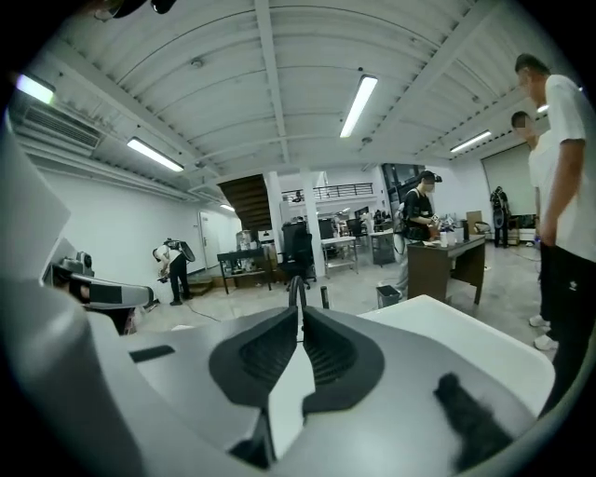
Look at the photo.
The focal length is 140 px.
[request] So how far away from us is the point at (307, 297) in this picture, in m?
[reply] 2.19 metres
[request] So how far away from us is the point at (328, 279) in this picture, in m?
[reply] 2.85 metres
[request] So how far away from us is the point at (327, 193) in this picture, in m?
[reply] 5.03 metres
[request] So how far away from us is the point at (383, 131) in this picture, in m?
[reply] 2.10 metres
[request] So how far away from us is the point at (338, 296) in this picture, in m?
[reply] 2.05 metres
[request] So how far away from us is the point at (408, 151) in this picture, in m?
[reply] 2.99 metres
